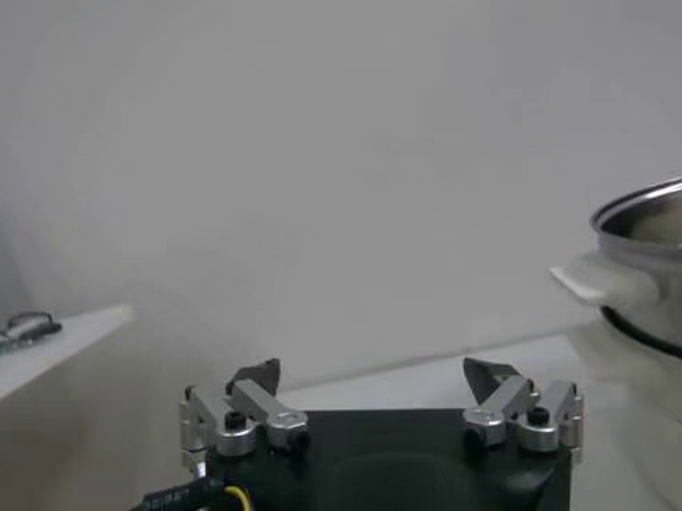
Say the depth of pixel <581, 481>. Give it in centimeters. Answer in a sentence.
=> The camera is separated from pixel <581, 481> by 38.5 cm.
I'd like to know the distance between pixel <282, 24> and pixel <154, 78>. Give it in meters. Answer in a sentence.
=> A straight line from pixel <282, 24> to pixel <154, 78> would be 0.198 m long.
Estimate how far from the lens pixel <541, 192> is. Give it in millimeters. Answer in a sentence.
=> The range from the camera to pixel <541, 192> is 631 mm.
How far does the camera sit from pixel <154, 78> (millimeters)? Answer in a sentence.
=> Pixel <154, 78> is at a depth of 652 mm.
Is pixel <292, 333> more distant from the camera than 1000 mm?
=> no
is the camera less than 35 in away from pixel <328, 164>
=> yes
